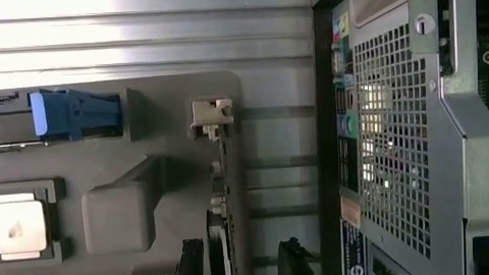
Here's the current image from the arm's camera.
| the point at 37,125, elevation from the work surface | 0.166 m. |
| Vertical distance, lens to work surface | 0.318 m. |
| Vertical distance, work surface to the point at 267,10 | 0.000 m. |
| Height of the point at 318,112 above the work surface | 0.017 m. |
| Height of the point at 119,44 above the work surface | 0.000 m. |
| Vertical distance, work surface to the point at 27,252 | 0.024 m. |
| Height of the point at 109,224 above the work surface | 0.147 m. |
